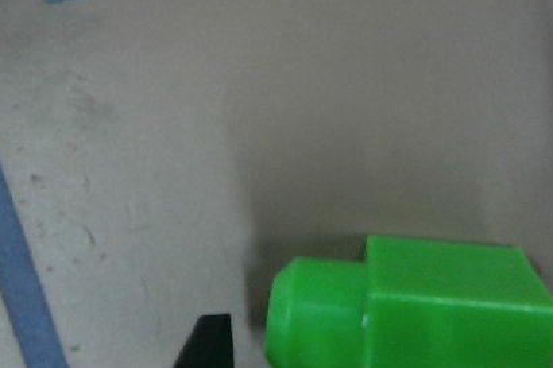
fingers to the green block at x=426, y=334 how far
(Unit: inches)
1.6
